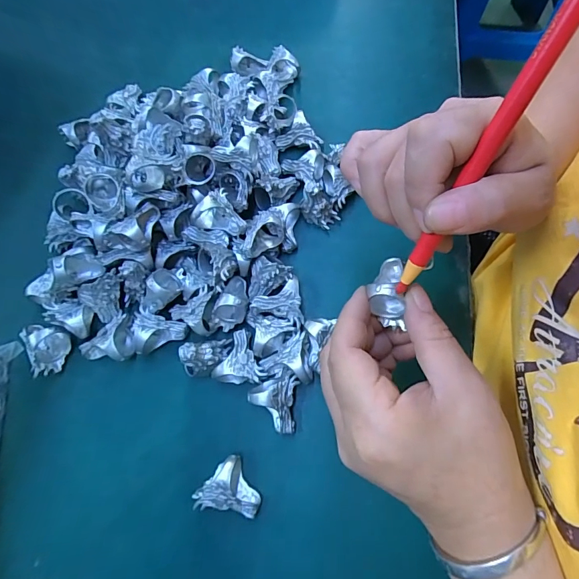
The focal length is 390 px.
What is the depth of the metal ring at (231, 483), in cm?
24.1
